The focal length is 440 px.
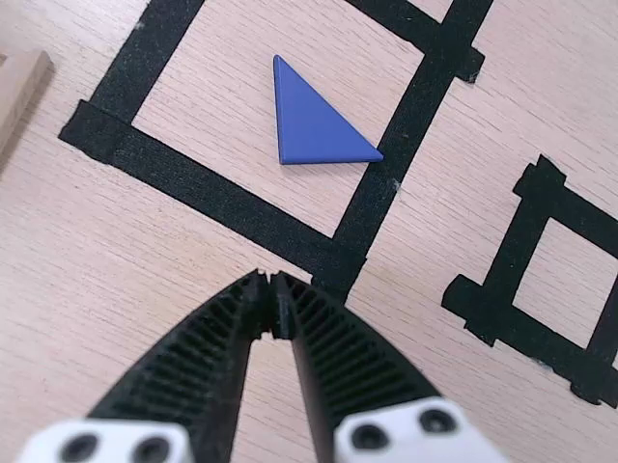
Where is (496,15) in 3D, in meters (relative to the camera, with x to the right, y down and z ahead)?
(0.099, -0.108, 0.226)

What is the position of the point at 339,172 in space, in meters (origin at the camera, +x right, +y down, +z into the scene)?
(0.017, -0.025, 0.203)

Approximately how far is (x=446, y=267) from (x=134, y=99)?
6.32 inches

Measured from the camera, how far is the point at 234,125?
0.638 ft

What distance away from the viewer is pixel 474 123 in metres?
0.220

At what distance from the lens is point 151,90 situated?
0.188 meters

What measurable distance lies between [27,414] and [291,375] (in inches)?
4.14

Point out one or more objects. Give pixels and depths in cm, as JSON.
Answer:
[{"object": "dark blue triangle", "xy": [315, 120], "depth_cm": 19.4}]

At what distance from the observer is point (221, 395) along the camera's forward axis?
0.294 feet

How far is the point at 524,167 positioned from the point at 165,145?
0.575 feet

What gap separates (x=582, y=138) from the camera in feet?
0.763

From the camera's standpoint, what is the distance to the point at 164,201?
0.612ft

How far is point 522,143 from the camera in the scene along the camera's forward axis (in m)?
0.225

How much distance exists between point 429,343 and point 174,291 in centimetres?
11.9

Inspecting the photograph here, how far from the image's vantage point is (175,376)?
0.090 meters

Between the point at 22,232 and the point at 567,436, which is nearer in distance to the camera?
the point at 22,232

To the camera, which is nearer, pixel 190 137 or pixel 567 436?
pixel 190 137

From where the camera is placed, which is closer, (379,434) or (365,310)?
(379,434)
